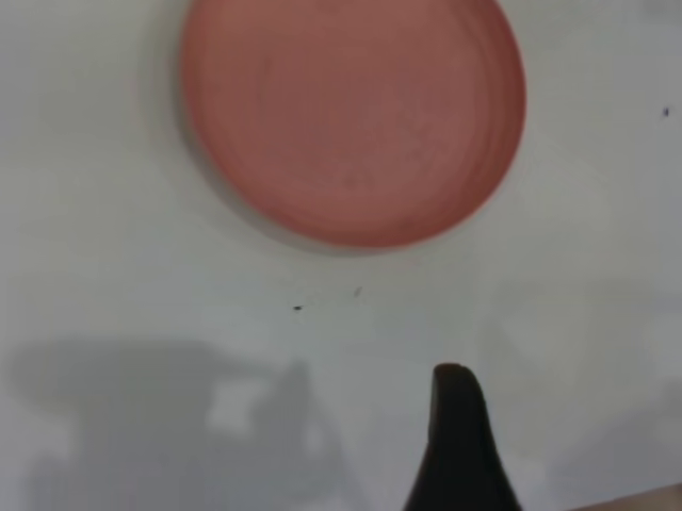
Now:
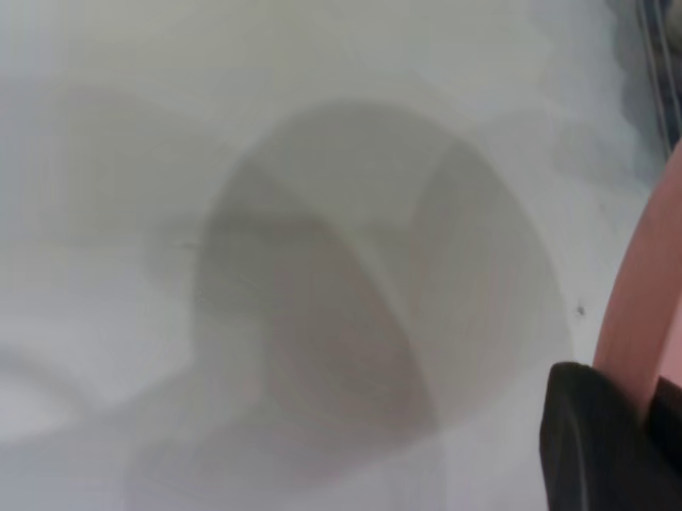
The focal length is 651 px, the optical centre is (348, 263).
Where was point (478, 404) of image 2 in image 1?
[554, 159]
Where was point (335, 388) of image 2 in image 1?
[444, 126]
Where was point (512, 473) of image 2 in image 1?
[580, 207]
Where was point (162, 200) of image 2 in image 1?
[352, 21]
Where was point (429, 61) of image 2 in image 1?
out of view
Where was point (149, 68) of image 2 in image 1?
out of view
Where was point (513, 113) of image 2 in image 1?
out of view
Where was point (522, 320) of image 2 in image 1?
[600, 116]
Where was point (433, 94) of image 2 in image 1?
out of view
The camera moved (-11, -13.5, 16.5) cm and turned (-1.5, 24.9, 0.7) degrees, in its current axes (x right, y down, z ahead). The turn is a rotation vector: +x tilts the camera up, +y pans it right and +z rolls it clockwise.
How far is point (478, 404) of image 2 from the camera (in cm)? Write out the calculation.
In image 1: (554, 159)
Lens distortion: small
Corrected for the turn = (554, 159) rotated by (1.5, -24.9, -0.7) degrees = (263, 145)
Disparity in y = 145 - 404 = -259 px
Pixels from centre = 145 - 263 = -118 px
Depth = (focal length * move down - pixels from centre * move ahead) / disparity = (651 * (-13.5) - (-118) * 16.5) / (-259) = (-8788.5 - (-1947)) / (-259) = -6841.5 / (-259) = 26.4 cm
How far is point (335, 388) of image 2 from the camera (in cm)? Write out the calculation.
In image 1: (444, 126)
Lens distortion: small
Corrected for the turn = (444, 126) rotated by (1.5, -24.9, -0.7) degrees = (153, 104)
Disparity in y = 104 - 388 = -284 px
Pixels from centre = 104 - 263 = -159 px
Depth = (focal length * move down - pixels from centre * move ahead) / disparity = (651 * (-13.5) - (-159) * 16.5) / (-284) = (-8788.5 - (-2623.5)) / (-284) = -6165 / (-284) = 21.7 cm
